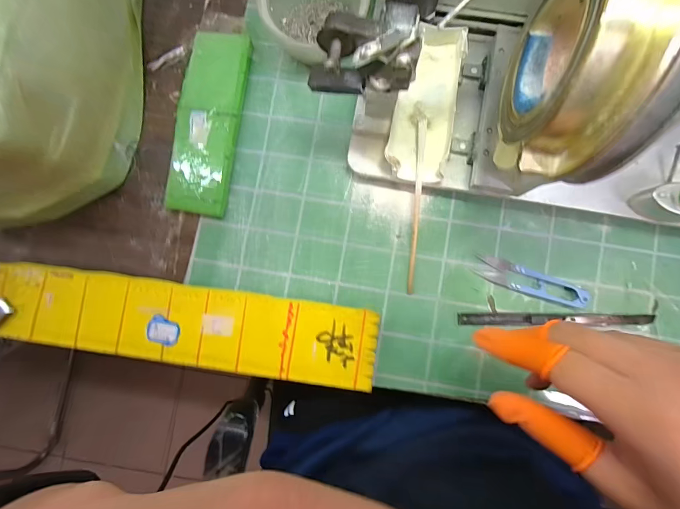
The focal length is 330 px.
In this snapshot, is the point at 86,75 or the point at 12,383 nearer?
the point at 86,75

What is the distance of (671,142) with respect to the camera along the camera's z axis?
0.290m

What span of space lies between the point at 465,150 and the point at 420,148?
1.59 inches

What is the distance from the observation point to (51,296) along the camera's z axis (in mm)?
297

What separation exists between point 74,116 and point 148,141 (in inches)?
2.62

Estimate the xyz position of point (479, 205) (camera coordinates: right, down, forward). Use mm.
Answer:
(135, -47, 318)

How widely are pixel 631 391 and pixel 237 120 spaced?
34.8 centimetres

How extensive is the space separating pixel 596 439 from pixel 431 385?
5.54 inches

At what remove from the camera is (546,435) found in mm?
184

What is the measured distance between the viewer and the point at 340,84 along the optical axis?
22.3cm

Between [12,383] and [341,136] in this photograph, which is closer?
[341,136]

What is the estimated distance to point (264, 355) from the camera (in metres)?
0.286

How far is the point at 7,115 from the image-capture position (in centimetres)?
22.4

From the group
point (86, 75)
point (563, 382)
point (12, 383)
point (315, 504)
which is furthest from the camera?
point (12, 383)

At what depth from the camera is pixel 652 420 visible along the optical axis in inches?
5.62

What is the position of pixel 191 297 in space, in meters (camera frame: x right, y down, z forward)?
(-0.131, 0.038, 0.291)

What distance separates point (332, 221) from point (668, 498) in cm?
27.1

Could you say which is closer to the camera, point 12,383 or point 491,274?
point 491,274

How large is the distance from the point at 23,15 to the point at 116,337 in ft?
0.810

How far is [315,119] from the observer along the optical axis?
0.328 metres

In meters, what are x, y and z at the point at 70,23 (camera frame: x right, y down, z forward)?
(-0.210, -0.180, 0.256)

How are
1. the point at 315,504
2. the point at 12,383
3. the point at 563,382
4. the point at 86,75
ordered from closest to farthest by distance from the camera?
the point at 315,504 < the point at 563,382 < the point at 86,75 < the point at 12,383

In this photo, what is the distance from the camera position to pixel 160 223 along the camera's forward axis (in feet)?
1.055
